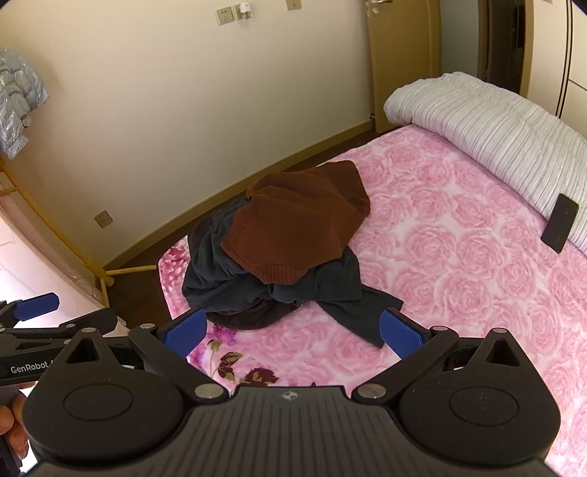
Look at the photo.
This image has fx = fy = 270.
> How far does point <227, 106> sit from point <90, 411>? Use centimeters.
Somewhere around 136.8 cm.
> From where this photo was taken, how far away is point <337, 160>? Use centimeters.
It's about 74.0 cm away.
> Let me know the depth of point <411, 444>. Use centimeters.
Roughly 4.0 cm from the viewpoint.
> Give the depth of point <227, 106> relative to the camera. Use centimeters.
About 116.0 cm.
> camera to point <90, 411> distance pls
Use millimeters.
The camera is 41 mm from point <90, 411>.
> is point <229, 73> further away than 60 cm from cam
yep
